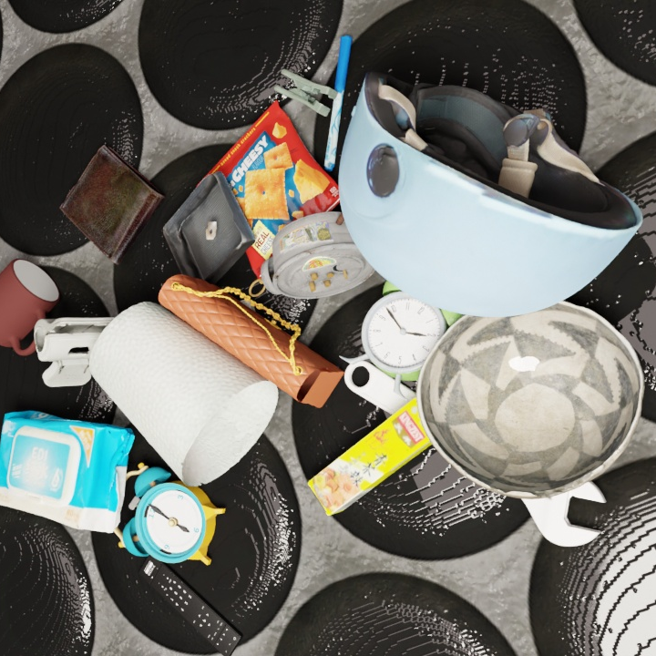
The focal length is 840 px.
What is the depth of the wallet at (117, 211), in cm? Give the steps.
Edges: (136, 170), (86, 237)
Actual span: about 10.0 cm
Apparent span = sqrt((136 - 86)^2 + (237 - 170)^2) = 84 px
Distance = focal length * actual span / apparent span = 840 * 10.0 / 84 = 100.0 cm
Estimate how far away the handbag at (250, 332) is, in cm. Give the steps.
Edges: (168, 277), (332, 393)
Actual span: about 19.8 cm
Apparent span = sqrt((332 - 168)^2 + (393 - 277)^2) = 201 px
Distance = focal length * actual span / apparent span = 840 * 19.8 / 201 = 82.7 cm
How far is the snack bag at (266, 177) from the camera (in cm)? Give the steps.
Edges: (247, 257), (335, 180)
Actual span: about 12.3 cm
Apparent span = sqrt((335 - 247)^2 + (257 - 180)^2) = 117 px
Distance = focal length * actual span / apparent span = 840 * 12.3 / 117 = 88.3 cm
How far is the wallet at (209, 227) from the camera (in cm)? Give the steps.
Edges: (238, 202), (177, 266)
Actual span: about 9.5 cm
Apparent span = sqrt((238 - 177)^2 + (266 - 202)^2) = 88 px
Distance = focal length * actual span / apparent span = 840 * 9.5 / 88 = 90.7 cm
